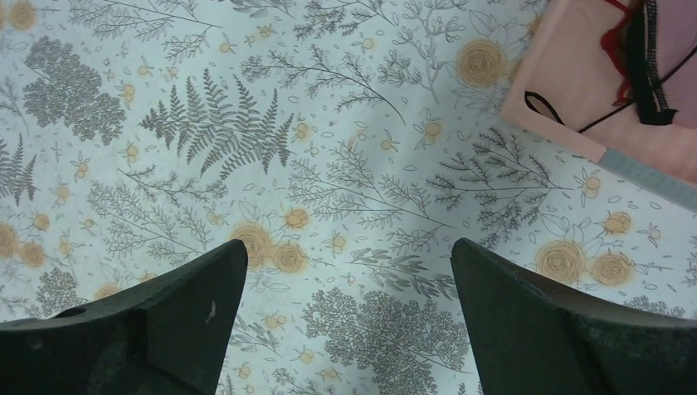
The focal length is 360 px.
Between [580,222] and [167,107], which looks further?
[167,107]

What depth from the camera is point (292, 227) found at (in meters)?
0.340

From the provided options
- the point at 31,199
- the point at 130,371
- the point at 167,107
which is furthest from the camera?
the point at 31,199

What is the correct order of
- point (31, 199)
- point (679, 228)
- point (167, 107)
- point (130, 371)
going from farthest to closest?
point (31, 199)
point (167, 107)
point (679, 228)
point (130, 371)

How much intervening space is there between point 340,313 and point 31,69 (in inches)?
15.86

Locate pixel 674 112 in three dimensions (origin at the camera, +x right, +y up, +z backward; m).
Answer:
(0.251, 0.065, -0.273)

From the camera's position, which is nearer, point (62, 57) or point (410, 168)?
point (410, 168)

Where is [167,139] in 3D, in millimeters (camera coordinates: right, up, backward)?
(-178, 57, -354)

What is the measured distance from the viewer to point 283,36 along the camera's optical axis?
1.074ft

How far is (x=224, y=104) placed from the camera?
341mm

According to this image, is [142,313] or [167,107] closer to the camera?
[142,313]

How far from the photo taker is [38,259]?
0.389 m

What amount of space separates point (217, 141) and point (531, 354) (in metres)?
0.324

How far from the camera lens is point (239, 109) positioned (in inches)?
13.36

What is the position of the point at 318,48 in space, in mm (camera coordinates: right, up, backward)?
(-27, 133, -323)

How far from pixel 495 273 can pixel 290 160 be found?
0.255 m

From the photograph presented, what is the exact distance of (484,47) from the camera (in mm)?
301

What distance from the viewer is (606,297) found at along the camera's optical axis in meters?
0.299

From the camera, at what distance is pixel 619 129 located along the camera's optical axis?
28.7cm

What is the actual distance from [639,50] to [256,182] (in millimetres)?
334

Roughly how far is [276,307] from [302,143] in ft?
0.521

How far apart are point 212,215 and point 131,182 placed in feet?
0.307

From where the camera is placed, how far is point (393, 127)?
1.043ft
